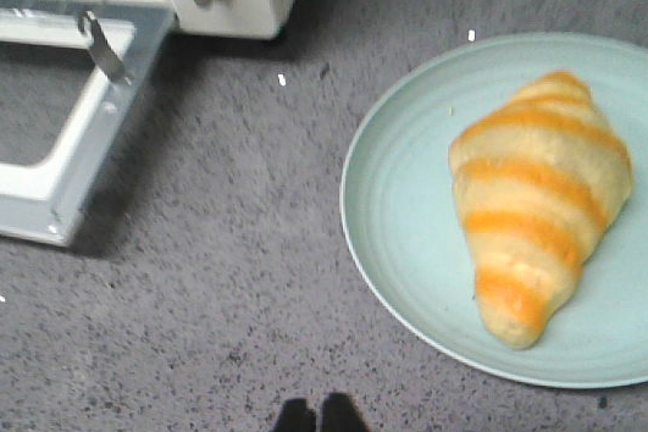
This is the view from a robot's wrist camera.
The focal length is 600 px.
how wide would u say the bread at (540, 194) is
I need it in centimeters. ~7.8 cm.
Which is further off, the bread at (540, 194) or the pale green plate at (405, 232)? The pale green plate.
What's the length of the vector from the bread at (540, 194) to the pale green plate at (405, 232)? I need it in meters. ~0.071 m.
